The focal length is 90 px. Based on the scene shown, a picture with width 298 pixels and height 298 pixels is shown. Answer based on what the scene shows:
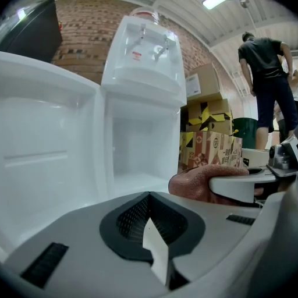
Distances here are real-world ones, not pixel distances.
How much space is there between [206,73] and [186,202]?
694 mm

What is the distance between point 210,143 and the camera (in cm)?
34.6

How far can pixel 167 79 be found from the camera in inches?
8.81

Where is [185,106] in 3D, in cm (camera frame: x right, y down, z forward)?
(29.1, -34.0, 62.0)

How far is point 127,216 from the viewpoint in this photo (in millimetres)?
64

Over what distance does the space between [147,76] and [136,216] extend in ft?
0.988

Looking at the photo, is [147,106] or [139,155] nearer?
[147,106]

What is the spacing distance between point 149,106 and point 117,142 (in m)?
0.223

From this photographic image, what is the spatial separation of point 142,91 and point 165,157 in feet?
0.895

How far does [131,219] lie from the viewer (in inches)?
2.67

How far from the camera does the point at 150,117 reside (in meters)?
0.397

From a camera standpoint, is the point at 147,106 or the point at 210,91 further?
the point at 210,91

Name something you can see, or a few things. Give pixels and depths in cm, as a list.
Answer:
- open cabinet (139, 156): 45.8 cm

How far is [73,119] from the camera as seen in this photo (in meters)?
0.165

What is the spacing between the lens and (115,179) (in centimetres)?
37.4

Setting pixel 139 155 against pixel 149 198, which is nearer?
pixel 149 198

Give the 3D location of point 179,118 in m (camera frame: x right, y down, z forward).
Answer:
(0.126, -0.127, 0.339)

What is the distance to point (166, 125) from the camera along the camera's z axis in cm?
37.0
